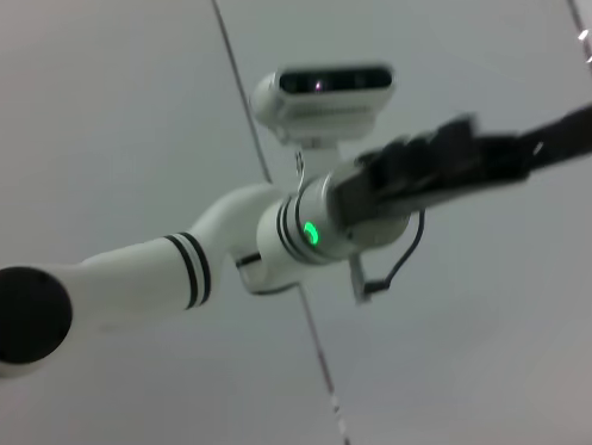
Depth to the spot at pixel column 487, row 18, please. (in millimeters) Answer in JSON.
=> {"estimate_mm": 836}
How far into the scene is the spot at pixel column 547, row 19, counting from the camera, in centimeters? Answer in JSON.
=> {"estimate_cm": 83.8}
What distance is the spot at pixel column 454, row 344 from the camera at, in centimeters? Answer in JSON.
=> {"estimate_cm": 79.7}
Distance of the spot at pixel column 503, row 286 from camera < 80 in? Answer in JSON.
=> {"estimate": true}
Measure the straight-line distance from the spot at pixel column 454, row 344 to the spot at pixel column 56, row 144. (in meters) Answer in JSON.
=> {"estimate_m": 0.491}
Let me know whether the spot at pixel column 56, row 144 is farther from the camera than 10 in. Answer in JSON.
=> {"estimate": true}
